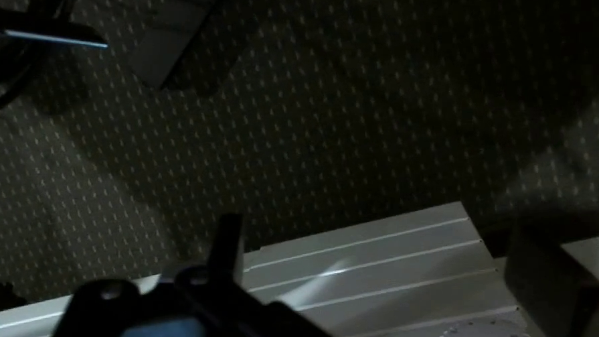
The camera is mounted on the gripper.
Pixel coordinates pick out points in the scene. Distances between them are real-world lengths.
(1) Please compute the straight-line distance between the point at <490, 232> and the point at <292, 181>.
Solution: 14.9 inches
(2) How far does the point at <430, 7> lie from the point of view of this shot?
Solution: 32.5 inches
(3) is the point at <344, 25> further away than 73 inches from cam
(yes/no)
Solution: no
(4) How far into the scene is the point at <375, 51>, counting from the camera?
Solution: 33.7 inches
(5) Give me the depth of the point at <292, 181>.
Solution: 37.3 inches
